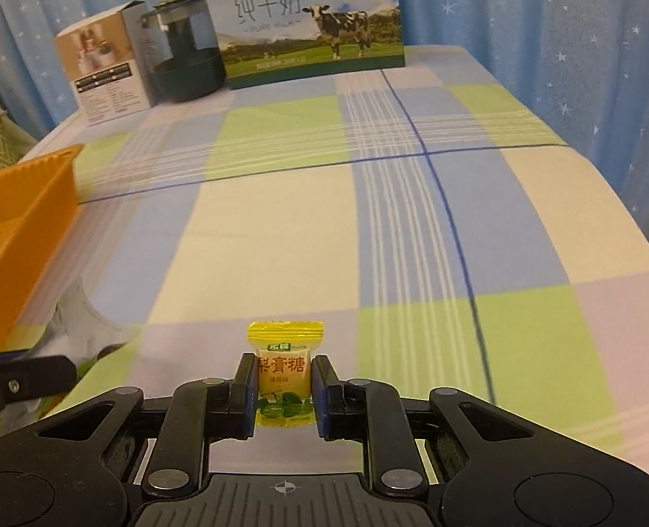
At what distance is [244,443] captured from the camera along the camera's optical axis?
0.628 feet

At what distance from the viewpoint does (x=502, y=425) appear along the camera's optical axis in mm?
74

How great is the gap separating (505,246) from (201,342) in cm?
21.9

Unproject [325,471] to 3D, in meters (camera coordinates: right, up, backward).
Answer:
(0.002, -0.102, -0.177)

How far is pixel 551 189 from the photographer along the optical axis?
0.303 meters

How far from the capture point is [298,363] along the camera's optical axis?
0.458 ft

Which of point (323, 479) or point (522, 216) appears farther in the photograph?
point (522, 216)

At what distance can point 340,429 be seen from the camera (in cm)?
9.3

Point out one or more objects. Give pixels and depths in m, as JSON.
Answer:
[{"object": "dark kettle", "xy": [184, 56], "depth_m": 0.534}, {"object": "milk carton box", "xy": [306, 28], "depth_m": 0.502}, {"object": "table", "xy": [392, 231], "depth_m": 0.292}, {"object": "small white box", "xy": [105, 66], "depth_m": 0.514}, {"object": "yellow wrapped candy", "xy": [284, 371], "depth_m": 0.138}]

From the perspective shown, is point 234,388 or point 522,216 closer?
point 234,388

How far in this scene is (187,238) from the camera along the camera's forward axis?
0.318m

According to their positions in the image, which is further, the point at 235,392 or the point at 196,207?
the point at 196,207

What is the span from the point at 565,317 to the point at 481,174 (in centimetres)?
15.7

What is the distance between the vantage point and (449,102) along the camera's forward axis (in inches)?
17.12

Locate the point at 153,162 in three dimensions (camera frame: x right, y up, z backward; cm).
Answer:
(-19.5, 11.9, -42.0)

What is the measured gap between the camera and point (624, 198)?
2.643ft

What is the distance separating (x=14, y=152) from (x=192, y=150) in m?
1.068

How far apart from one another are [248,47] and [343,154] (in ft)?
0.941
